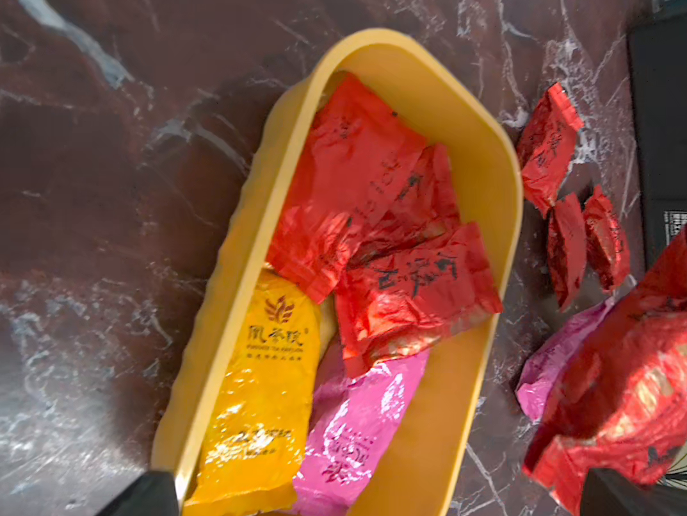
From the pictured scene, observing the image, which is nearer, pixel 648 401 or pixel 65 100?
pixel 648 401

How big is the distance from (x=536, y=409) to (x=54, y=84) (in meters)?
0.429

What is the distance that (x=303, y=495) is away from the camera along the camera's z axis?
0.240m

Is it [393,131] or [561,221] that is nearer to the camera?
[393,131]

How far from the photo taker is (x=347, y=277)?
226 millimetres

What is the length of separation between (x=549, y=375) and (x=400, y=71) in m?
0.309

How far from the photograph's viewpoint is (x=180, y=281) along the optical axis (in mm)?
213

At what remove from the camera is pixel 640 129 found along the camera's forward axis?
49.8cm

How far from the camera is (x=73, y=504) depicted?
19.8 cm

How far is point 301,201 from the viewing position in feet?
0.661

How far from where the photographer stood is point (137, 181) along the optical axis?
0.197m

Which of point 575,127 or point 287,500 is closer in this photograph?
point 287,500

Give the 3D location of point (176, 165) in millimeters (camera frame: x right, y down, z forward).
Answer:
(-77, -41, 205)

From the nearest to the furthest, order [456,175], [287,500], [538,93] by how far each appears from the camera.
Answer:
[287,500] < [456,175] < [538,93]

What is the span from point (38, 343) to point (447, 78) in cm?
21.1

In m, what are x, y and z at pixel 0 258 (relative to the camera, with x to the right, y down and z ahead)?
(-0.129, 0.000, 0.174)

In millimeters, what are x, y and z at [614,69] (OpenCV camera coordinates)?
(307, -200, 458)

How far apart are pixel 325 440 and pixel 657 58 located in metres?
0.518

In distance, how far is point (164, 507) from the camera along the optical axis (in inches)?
3.79

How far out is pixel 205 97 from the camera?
0.209 metres

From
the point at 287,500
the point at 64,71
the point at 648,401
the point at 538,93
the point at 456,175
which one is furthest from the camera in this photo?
the point at 538,93

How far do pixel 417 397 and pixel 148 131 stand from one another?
209mm
